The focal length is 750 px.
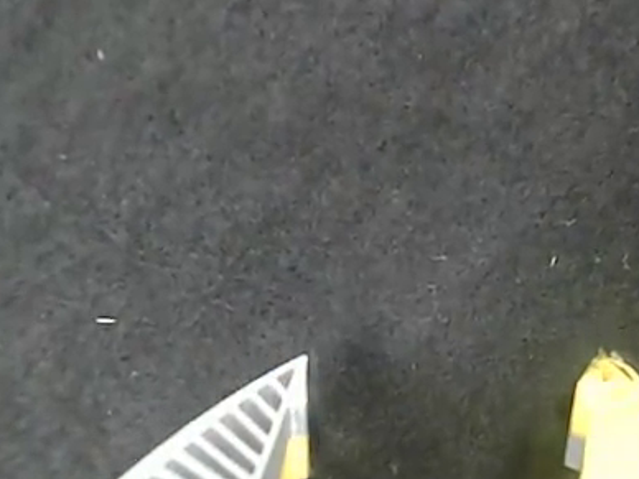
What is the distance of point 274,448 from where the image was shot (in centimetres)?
10.4

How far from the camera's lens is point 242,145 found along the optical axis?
13.4cm

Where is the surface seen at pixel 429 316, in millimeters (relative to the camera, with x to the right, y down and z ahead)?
(20, 14, 135)

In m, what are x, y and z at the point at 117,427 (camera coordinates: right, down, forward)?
(-0.035, 0.033, 0.133)

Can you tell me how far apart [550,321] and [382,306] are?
0.099 ft

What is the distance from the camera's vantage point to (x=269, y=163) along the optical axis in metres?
0.134

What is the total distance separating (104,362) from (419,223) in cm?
6.1

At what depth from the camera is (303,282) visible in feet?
0.442

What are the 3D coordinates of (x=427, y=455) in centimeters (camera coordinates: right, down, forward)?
(1.9, 3.9, 13.3)

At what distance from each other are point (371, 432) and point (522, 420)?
2.7 centimetres

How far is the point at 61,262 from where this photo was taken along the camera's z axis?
133 millimetres

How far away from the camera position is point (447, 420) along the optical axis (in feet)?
0.434

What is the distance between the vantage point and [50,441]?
0.132 m

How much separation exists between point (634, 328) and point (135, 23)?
0.103 metres

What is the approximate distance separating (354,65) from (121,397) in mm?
72

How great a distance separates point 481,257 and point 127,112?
6.7cm

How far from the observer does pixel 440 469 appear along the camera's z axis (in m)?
0.133

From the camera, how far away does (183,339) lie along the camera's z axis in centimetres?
13.4
